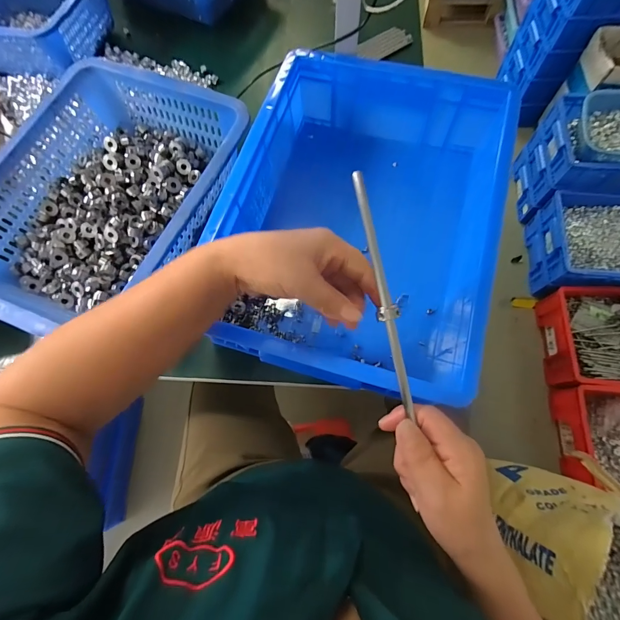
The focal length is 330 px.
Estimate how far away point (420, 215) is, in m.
0.364
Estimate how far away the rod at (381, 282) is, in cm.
27.3
